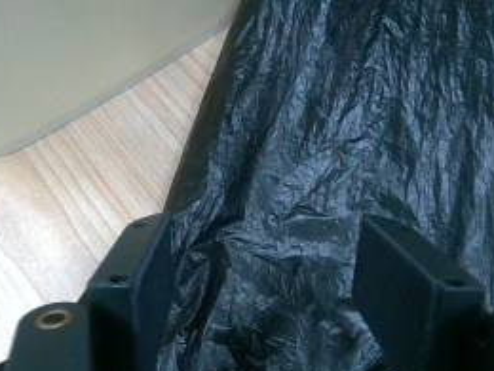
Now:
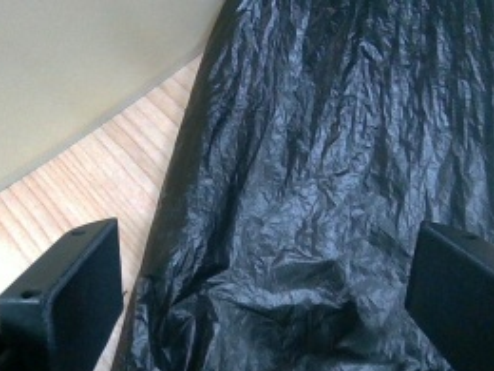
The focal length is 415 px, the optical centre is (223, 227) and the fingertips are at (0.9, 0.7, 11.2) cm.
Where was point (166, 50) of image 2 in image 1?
[196, 18]
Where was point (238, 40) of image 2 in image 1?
[265, 10]
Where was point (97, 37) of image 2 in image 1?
out of view
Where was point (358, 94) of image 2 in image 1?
[377, 67]
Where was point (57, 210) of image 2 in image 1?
[88, 160]
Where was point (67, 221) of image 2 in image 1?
[96, 171]
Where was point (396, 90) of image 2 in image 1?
[414, 65]
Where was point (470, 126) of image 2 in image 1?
[485, 102]
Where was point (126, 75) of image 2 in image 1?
[158, 39]
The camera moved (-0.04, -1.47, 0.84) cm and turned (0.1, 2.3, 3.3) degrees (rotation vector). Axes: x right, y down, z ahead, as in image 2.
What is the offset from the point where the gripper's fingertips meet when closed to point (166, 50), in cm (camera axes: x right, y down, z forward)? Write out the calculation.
Same point in image 1: (196, 18)
Lens distortion: small
Corrected for the turn = (196, 18) rotated by (-0.1, -2.3, -3.3) degrees = (167, 20)
Disparity in y = 20 - 50 = -30 px
Pixels from centre = 20 - 227 = -207 px
Depth = (focal length * move down - pixels from centre * move ahead) / disparity = (415 * (-1.47) - (-207) * 0.84) / (-30) = (-610.05 - (-173.88)) / (-30) = -436.17 / (-30) = 14.5 cm
Right of the camera = (x - centre x) * depth / focal length = (166 - 223) * 14.5 / 415 = -2.0 cm
Down from the camera = (y - centre y) * depth / focal length = (50 - 227) * 14.5 / 415 = -6.2 cm
From the fingertips = (right, down, depth) - fingertips = (-2.0, -6.2, 14.5) - (0.9, 0.7, 11.2) = (-2.9, -6.9, 3.3) cm
Would the fingertips close on that exact spot? no
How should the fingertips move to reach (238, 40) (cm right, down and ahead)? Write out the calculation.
Same point in image 1: (265, 10)
Lens distortion: small
Corrected for the turn = (265, 10) rotated by (-0.1, -2.3, -3.3) degrees = (236, 10)
Disparity in y = 10 - 40 = -30 px
Pixels from centre = 10 - 227 = -217 px
Depth = (focal length * move down - pixels from centre * move ahead) / disparity = (415 * (-1.47) - (-217) * 0.84) / (-30) = (-610.05 - (-182.28)) / (-30) = -427.77 / (-30) = 14.3 cm
Right of the camera = (x - centre x) * depth / focal length = (238 - 223) * 14.3 / 415 = 0.5 cm
Down from the camera = (y - centre y) * depth / focal length = (40 - 227) * 14.3 / 415 = -6.4 cm
From the fingertips = (right, down, depth) - fingertips = (0.5, -6.4, 14.3) - (0.9, 0.7, 11.2) = (-0.4, -7.1, 3.1) cm
Would the fingertips close on that exact spot? no
